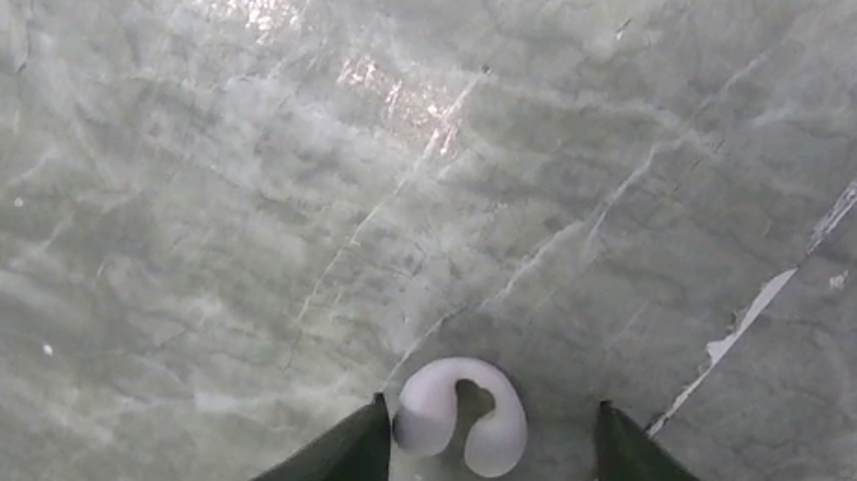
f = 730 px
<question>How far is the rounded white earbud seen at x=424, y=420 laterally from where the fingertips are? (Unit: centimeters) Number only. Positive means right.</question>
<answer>-1.3</answer>
